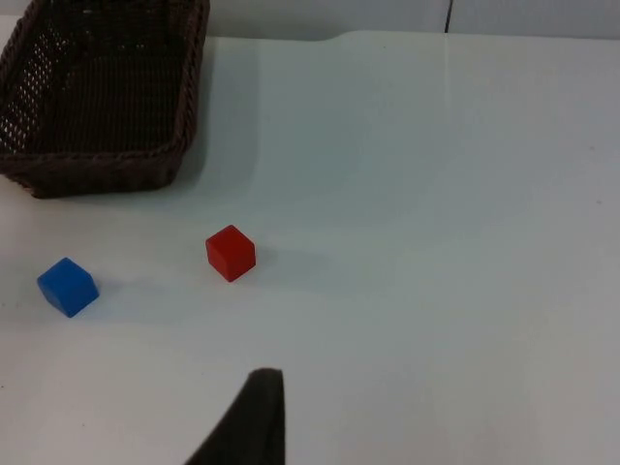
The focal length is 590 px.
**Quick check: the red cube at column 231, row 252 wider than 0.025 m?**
Yes.

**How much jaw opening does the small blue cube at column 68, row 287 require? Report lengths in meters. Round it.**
0.04 m

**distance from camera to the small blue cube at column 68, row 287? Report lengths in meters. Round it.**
It's 0.46 m away.

